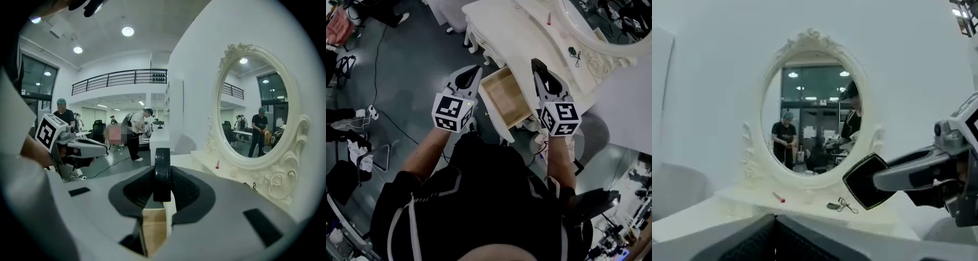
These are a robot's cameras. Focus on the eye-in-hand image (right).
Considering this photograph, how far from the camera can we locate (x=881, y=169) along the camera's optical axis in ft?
0.747

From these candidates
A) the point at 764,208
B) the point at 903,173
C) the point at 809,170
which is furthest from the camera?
the point at 809,170

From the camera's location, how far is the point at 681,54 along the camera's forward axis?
0.840m

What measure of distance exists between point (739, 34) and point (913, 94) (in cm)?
94.9

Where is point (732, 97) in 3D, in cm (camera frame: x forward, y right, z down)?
(76.6, -42.6, -18.0)

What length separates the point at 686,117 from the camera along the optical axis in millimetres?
796

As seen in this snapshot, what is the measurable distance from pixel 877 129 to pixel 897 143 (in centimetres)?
12.0

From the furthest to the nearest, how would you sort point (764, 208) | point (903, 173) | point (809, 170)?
point (809, 170)
point (764, 208)
point (903, 173)

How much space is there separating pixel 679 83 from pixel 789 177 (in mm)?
969

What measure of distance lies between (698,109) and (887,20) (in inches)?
44.76

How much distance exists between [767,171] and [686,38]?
1139mm

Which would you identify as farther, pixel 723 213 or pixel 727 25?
pixel 727 25

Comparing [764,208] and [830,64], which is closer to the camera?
[764,208]

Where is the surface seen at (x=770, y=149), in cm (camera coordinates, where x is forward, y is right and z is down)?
(73.3, -20.3, 8.8)

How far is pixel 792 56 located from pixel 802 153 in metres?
0.459

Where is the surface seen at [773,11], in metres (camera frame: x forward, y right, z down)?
(0.779, -0.199, -0.681)

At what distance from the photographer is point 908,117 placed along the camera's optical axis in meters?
0.689

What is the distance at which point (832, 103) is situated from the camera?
0.728 metres

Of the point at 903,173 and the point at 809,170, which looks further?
the point at 809,170

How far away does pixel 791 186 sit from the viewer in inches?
26.38

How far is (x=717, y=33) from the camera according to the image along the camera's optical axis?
81.2cm

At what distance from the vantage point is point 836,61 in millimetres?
716

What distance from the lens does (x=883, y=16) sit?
723 mm
